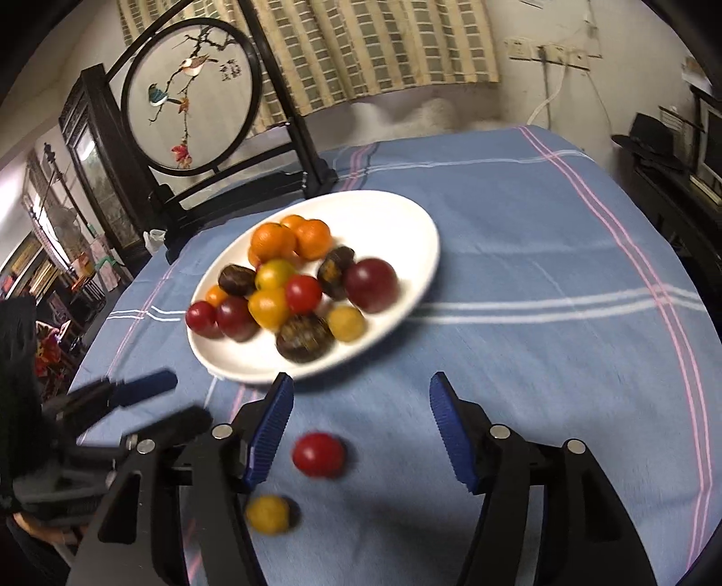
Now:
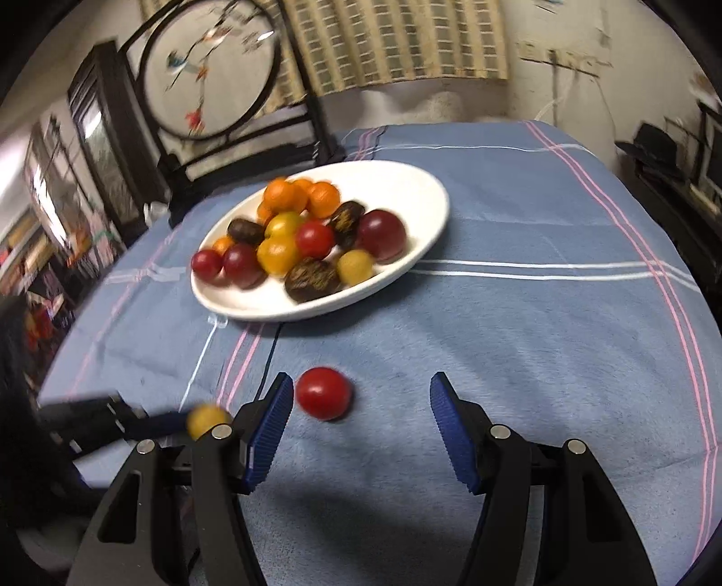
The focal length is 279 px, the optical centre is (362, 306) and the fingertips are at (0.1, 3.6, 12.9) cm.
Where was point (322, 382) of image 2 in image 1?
[316, 445]
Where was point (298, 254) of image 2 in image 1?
[287, 310]
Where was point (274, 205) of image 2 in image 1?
[262, 252]
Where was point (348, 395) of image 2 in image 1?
[342, 457]
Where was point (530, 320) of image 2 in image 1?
[526, 370]
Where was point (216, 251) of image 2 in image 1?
[209, 303]
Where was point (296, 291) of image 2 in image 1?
[287, 351]
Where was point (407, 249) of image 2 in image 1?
[398, 297]
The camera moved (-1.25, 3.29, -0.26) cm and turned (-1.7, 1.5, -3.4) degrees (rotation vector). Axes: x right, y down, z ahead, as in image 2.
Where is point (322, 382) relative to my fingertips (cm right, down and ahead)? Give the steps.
In image 1: (316, 445)
Lens distortion: too large to triangulate
Depth by eye ≈ 14.1 cm
Right of the camera ≈ -2.1 cm
Down from the camera ≈ 4.0 cm
From the fingertips = (right, down, depth) − fingertips = (-2.1, 4.0, 14.1) − (0.1, 3.6, 12.9) = (-2.2, 0.4, 1.2) cm
Would closing now pinch that exact spot? maybe
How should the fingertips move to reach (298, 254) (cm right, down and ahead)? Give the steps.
In image 1: (287, 310)
Lens distortion: small
With the camera's turn undone = (287, 310) rotated by (1.7, -1.5, 3.4) degrees = (279, 297)
Shift in y = 297 − 254 = 43 px
Pixels from centre = 297 − 306 = -9 px
Depth = (focal length × move down − pixels from centre × move ahead) / shift = (279 × 3.29 − (-9) × (-0.26)) / 43 = (917.91 − 2.34) / 43 = 915.57 / 43 = 21.3 cm
Right of the camera ≈ -5.1 cm
Down from the camera ≈ -4.1 cm
From the fingertips = (right, down, depth) − fingertips = (-5.1, -4.1, 21.3) − (0.1, 3.6, 12.9) = (-5.2, -7.7, 8.4) cm
Would closing now pinch that exact spot? no
